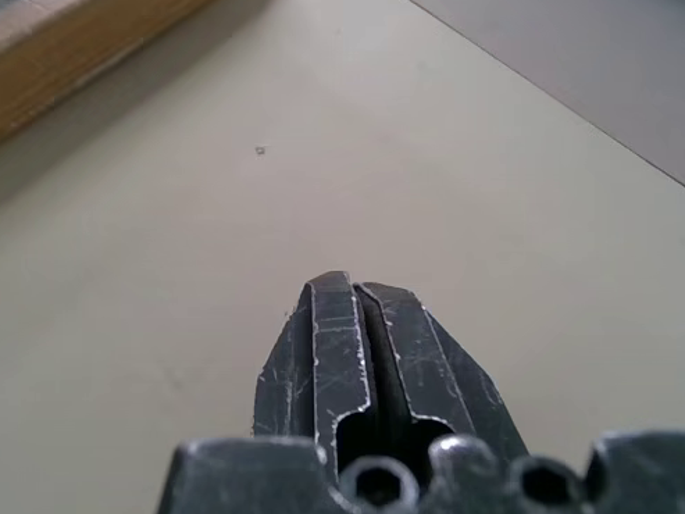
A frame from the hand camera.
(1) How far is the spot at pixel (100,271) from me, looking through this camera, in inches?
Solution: 4.8 inches.
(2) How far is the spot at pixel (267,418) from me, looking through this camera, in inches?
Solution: 2.5 inches.
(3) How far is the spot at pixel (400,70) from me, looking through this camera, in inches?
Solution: 6.7 inches.
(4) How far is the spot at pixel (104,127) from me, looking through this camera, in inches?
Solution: 5.6 inches.
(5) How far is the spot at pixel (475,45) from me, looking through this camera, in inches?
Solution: 7.1 inches.
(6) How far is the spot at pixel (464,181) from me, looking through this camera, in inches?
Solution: 6.0 inches.
